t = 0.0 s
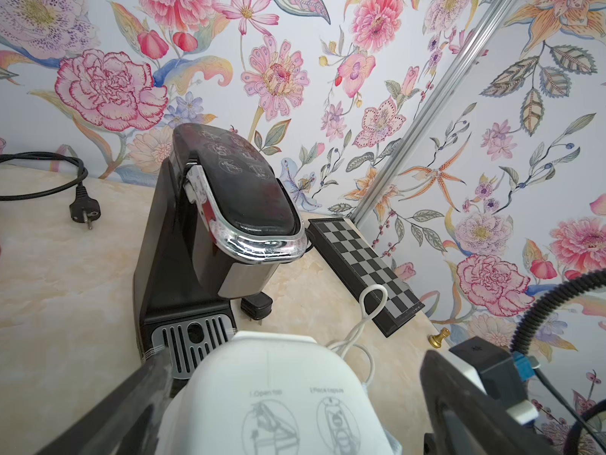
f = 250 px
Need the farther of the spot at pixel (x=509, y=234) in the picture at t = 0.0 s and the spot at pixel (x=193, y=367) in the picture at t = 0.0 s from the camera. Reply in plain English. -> Of the spot at pixel (x=509, y=234) in the picture at t = 0.0 s and the spot at pixel (x=193, y=367) in the picture at t = 0.0 s, the one farther from the camera is the spot at pixel (x=509, y=234) in the picture at t = 0.0 s.
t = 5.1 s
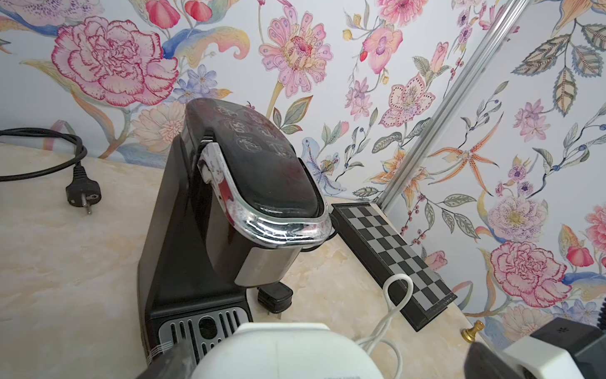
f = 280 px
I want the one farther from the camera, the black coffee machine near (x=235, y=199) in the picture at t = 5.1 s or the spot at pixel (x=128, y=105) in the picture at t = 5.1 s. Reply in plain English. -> As for the black coffee machine near (x=235, y=199) in the picture at t = 5.1 s and the spot at pixel (x=128, y=105) in the picture at t = 5.1 s, the farther away is the spot at pixel (x=128, y=105) in the picture at t = 5.1 s.
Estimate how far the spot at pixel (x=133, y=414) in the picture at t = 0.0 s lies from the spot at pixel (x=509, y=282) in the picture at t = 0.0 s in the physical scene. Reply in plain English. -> The 3D distance between the spot at pixel (x=509, y=282) in the picture at t = 0.0 s and the spot at pixel (x=133, y=414) in the picture at t = 0.0 s comes to 77.0 centimetres.
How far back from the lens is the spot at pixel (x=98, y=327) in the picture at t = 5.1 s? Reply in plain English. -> The camera is separated from the spot at pixel (x=98, y=327) in the picture at t = 5.1 s by 31.7 centimetres.
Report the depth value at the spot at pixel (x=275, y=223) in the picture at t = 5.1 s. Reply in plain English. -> Along the camera's viewing axis, the spot at pixel (x=275, y=223) in the picture at t = 5.1 s is 20.0 centimetres out.
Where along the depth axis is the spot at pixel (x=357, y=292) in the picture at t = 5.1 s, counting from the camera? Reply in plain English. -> By my estimate, the spot at pixel (x=357, y=292) in the picture at t = 5.1 s is 53.2 centimetres from the camera.
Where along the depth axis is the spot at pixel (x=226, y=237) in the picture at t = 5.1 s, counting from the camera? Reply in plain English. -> The distance from the camera to the spot at pixel (x=226, y=237) in the picture at t = 5.1 s is 22.4 centimetres.
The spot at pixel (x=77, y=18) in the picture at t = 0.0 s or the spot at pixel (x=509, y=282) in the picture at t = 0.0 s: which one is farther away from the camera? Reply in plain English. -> When the spot at pixel (x=77, y=18) in the picture at t = 0.0 s and the spot at pixel (x=509, y=282) in the picture at t = 0.0 s are compared by camera distance, the farther is the spot at pixel (x=509, y=282) in the picture at t = 0.0 s.
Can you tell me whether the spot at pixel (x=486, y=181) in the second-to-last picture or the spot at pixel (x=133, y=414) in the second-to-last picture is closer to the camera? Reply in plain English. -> Between the spot at pixel (x=486, y=181) in the second-to-last picture and the spot at pixel (x=133, y=414) in the second-to-last picture, the lens is nearest to the spot at pixel (x=133, y=414) in the second-to-last picture.
